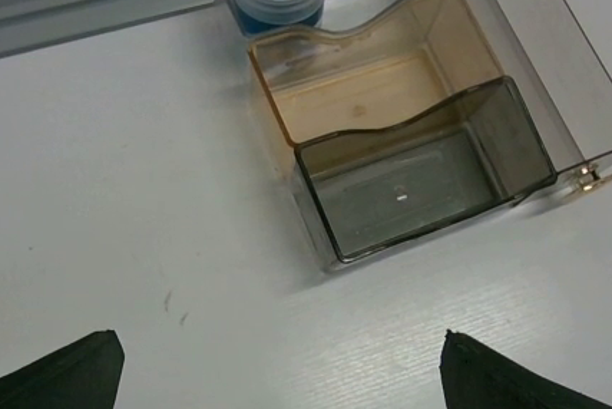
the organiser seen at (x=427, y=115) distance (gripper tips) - 28.2 centimeters
